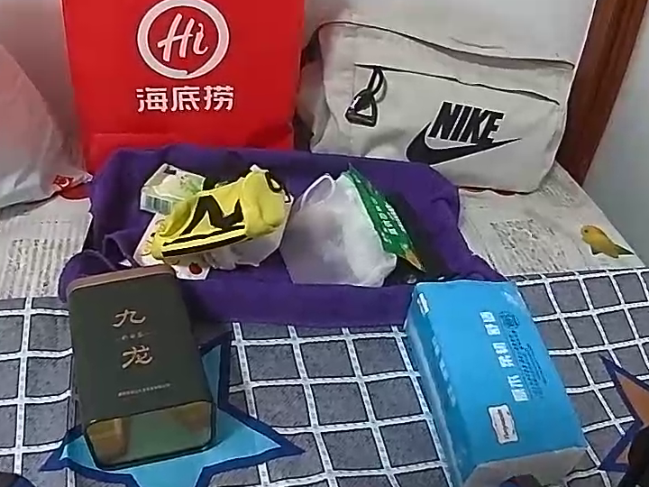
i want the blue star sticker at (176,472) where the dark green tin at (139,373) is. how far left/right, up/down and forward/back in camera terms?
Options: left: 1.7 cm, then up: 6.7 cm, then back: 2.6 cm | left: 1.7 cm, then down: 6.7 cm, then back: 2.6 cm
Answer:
left: 1.7 cm, then up: 6.7 cm, then back: 2.6 cm
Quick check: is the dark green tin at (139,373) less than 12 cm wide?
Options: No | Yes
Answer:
Yes
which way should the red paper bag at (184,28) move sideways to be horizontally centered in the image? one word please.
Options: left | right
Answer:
right
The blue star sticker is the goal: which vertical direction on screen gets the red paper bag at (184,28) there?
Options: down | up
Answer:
down
